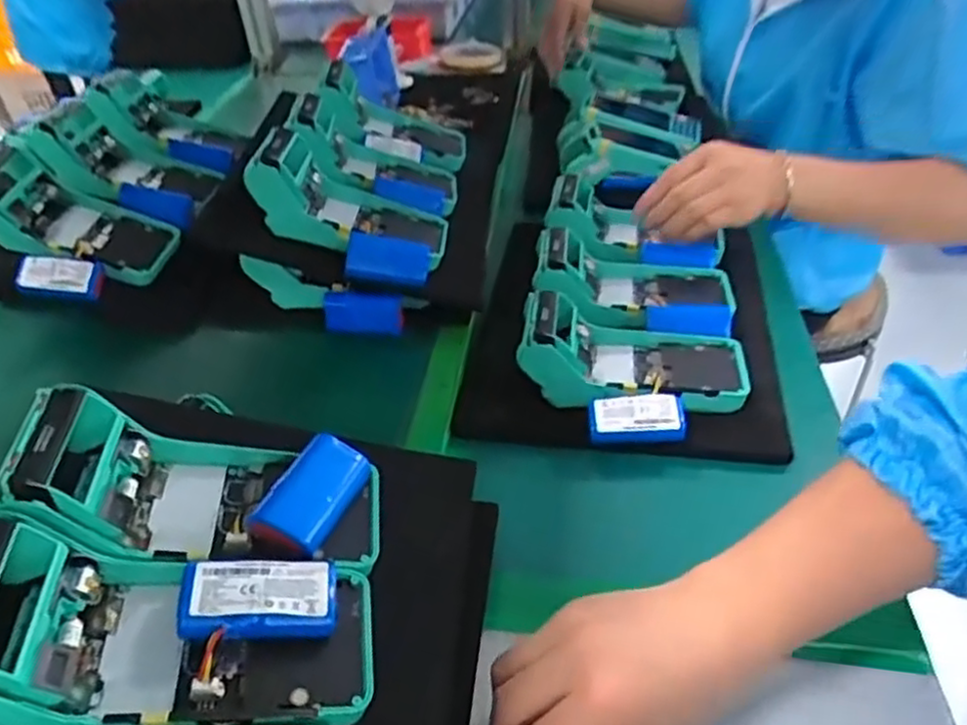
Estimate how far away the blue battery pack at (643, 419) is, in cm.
51.6
